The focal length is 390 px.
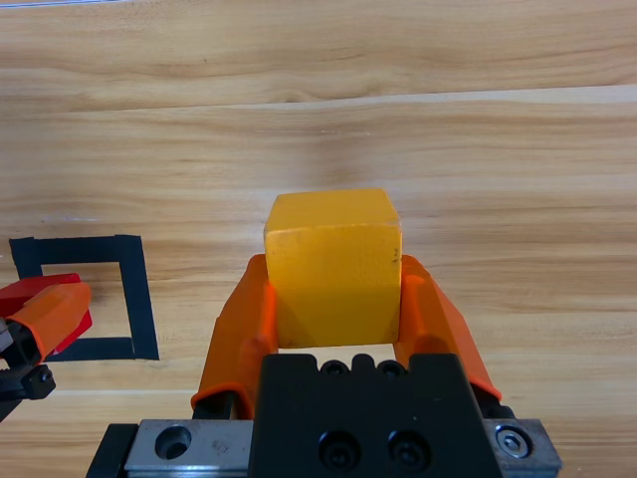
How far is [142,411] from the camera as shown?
324mm

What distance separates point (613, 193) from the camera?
26.3 centimetres

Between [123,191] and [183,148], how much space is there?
2.16 inches

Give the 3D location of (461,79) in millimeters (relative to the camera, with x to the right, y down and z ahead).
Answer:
(92, -108, 248)

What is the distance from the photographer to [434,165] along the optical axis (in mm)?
263

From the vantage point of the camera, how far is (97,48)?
253 mm

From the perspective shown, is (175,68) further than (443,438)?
Yes

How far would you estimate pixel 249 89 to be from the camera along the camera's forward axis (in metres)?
0.255

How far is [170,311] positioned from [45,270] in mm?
100

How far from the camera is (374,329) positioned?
0.127 metres

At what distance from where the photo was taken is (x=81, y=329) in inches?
10.51

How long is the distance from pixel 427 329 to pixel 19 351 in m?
0.200

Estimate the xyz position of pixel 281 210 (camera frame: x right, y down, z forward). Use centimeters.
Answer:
(-1.2, -1.2, 13.0)

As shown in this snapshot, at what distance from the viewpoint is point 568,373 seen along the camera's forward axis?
0.982 feet

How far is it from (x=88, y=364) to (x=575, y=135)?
400 millimetres

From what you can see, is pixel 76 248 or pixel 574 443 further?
pixel 574 443

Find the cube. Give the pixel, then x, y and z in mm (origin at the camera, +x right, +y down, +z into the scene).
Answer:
[334, 263], at (5, 5, 118)

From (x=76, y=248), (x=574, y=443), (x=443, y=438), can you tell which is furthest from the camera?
(x=574, y=443)
